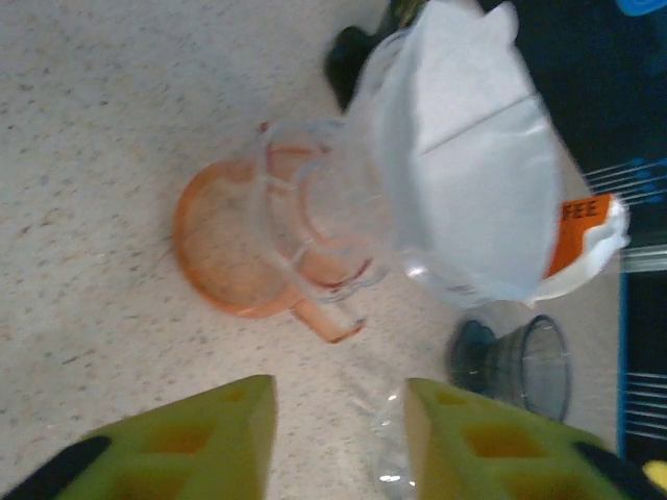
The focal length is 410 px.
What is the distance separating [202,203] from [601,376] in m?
0.738

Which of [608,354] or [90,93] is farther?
[608,354]

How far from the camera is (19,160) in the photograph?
0.653ft

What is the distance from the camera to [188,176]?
0.255m

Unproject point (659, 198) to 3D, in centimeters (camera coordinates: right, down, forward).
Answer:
(60.7, -9.5, 74.7)

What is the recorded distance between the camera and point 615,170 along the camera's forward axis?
0.724 metres

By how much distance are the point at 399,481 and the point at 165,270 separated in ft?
0.862

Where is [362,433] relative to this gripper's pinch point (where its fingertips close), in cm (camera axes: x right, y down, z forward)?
(2.2, 11.3, 22.8)

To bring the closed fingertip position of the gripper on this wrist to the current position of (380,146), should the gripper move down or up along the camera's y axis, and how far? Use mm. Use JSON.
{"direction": "up", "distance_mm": 65}

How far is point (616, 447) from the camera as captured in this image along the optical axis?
691 mm

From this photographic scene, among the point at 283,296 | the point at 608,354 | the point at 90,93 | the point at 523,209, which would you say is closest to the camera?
the point at 523,209

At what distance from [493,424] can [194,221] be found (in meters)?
0.224

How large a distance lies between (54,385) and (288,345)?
5.46 inches

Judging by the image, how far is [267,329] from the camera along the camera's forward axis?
27.9 centimetres

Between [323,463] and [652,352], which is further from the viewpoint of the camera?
[652,352]

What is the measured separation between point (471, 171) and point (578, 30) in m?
0.547

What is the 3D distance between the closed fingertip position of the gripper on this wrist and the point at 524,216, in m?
0.120

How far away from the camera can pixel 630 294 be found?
86.8 centimetres

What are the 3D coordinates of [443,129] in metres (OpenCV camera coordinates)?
(0.044, -0.048, 0.161)

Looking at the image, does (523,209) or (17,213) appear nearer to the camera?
(523,209)

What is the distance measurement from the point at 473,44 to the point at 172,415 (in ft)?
0.526

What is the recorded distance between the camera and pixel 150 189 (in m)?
0.239

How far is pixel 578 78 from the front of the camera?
0.605 metres

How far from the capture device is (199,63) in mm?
271

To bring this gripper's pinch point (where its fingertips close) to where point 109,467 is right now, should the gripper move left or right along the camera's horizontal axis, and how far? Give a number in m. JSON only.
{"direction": "left", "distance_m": 0.032}

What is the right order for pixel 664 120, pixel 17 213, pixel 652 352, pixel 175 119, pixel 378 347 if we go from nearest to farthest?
1. pixel 17 213
2. pixel 175 119
3. pixel 378 347
4. pixel 664 120
5. pixel 652 352

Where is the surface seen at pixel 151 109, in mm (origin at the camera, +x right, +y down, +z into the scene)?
(-111, -85, 246)
